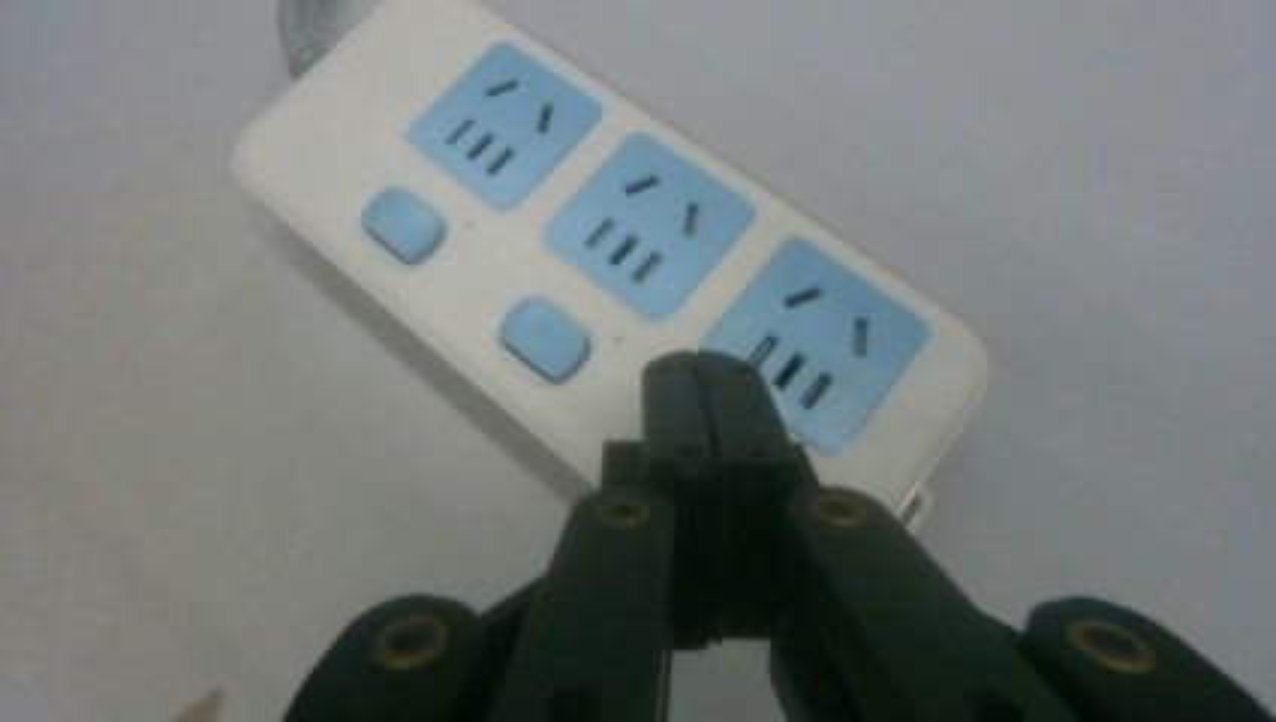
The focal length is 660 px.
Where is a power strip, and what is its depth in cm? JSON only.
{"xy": [564, 245], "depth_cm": 13.7}
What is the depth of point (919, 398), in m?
0.123
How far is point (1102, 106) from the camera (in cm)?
17.0
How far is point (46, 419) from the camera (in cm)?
16.6
